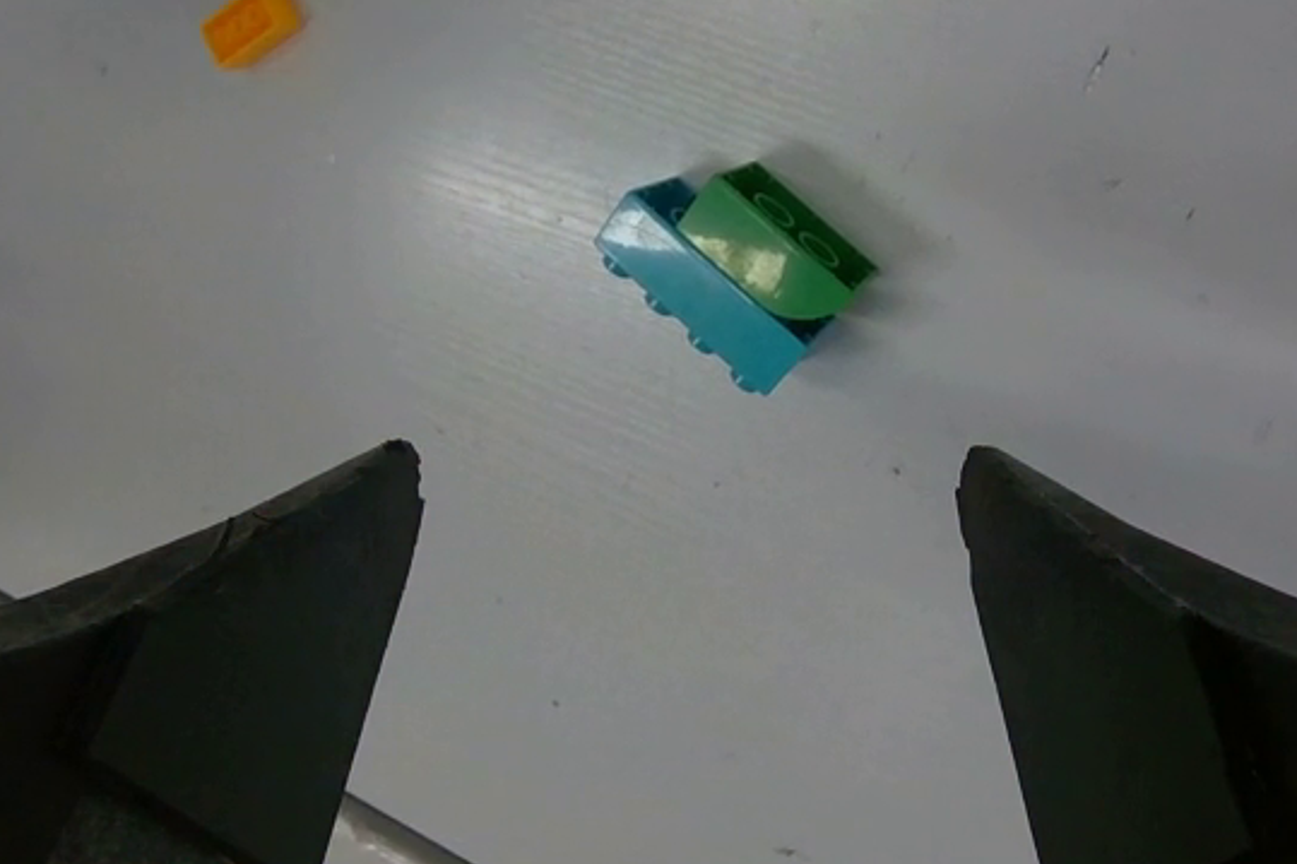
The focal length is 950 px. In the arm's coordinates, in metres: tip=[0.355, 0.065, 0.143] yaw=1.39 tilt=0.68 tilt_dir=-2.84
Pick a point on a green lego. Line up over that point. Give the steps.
Green lego: pixel (751, 225)
Where the gripper would land: (871, 295)
Error right in the picture ≈ -0.025 m
Error up in the picture ≈ 0.023 m
Picture right, in the arm's axes = (cos(yaw), sin(yaw)) = (cos(1.39), sin(1.39)) = (0.180, 0.984)
Picture up, in the arm's axes = (-sin(yaw), cos(yaw)) = (-0.984, 0.180)
Move = error right × picture right + error up × picture up = -0.025 × (0.180, 0.984) + 0.023 × (-0.984, 0.180) = (-0.027, -0.020) m
New position = tip + move = (0.355, 0.065) + (-0.027, -0.020) = (0.328, 0.045) m
Length of the move = √((-0.027)² + (-0.020)²) = 0.034 m
Lined up before moving (within 0.02 m)? 0.034 ≥ 0.02, so no
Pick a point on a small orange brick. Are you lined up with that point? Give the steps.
Small orange brick: pixel (258, 18)
Where the gripper would land: (871, 295)
Error right in the picture ≈ -0.202 m
Error up in the picture ≈ 0.079 m
Picture right, in the arm's axes = (cos(yaw), sin(yaw)) = (cos(1.39), sin(1.39)) = (0.180, 0.984)
Picture up, in the arm's axes = (-sin(yaw), cos(yaw)) = (-0.984, 0.180)
Move = error right × picture right + error up × picture up = -0.202 × (0.180, 0.984) + 0.079 × (-0.984, 0.180) = (-0.114, -0.185) m
New position = tip + move = (0.355, 0.065) + (-0.114, -0.185) = (0.241, -0.120) m
Length of the move = √((-0.114)² + (-0.185)²) = 0.217 m
Lined up (within 0.02 m)? 0.217 ≥ 0.02, so no
